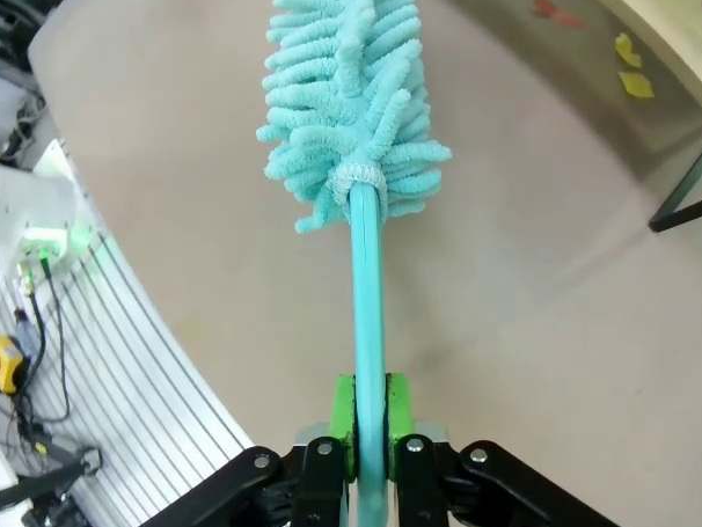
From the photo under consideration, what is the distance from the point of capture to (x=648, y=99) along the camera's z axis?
0.899ft

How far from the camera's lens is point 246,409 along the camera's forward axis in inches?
14.20

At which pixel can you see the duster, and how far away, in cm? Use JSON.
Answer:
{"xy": [349, 93], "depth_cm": 14.5}

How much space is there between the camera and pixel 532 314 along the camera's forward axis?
0.973 ft

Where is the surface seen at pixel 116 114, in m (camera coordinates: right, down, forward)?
(-0.285, -0.186, 0.441)

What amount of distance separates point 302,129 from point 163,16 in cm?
44.9

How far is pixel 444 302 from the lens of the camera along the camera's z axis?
0.317 m

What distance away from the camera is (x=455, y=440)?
1.003 feet

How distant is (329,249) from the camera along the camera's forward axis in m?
0.348

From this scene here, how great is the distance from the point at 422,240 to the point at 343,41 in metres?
0.204

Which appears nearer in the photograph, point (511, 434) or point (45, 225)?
point (511, 434)

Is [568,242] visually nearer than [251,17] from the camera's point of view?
Yes

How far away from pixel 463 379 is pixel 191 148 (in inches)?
13.19

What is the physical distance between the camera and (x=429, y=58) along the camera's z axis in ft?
1.092

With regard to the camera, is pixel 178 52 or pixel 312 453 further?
pixel 178 52

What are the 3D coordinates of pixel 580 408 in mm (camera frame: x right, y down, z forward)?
(177, 109, 278)

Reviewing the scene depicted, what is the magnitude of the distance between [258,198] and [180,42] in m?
0.236

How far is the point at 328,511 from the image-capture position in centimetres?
7.7
